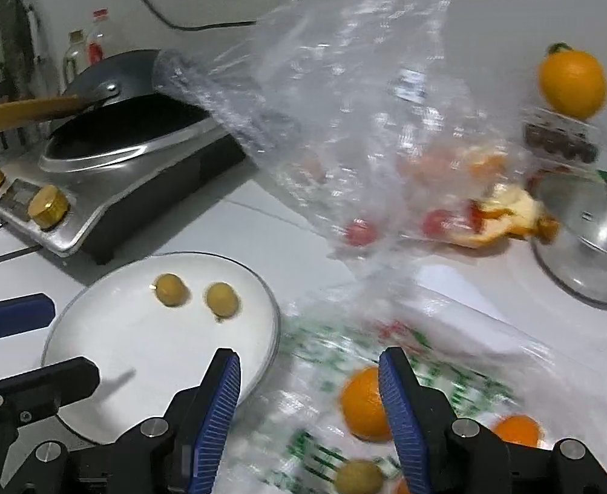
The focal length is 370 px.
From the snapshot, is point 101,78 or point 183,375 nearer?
point 183,375

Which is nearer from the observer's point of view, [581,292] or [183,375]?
[183,375]

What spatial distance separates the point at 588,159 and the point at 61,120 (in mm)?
728

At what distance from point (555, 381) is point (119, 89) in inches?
21.88

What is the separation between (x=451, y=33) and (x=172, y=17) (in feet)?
1.711

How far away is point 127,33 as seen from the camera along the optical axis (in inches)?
25.74

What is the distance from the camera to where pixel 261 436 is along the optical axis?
0.666 feet

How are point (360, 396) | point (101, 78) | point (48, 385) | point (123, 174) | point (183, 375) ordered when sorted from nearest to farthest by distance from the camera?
point (48, 385) < point (360, 396) < point (183, 375) < point (123, 174) < point (101, 78)

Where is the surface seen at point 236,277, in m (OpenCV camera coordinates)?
(-0.051, 0.023, 0.282)

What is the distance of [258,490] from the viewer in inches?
6.89

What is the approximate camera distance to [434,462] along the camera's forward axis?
2.64 inches

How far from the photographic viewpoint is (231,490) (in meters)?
0.174

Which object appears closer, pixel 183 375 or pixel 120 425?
pixel 120 425

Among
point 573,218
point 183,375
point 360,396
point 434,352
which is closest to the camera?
point 360,396

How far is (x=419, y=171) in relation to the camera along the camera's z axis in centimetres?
31.4

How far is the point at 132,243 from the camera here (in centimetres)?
37.2

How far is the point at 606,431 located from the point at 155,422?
0.887 ft

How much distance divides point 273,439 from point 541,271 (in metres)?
0.288

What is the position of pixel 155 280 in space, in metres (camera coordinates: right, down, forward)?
(-0.119, 0.026, 0.283)

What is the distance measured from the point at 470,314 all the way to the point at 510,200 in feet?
0.794

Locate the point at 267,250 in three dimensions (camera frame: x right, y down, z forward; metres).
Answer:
(-0.035, 0.003, 0.356)

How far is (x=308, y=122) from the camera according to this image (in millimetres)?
324

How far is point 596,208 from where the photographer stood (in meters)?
0.265
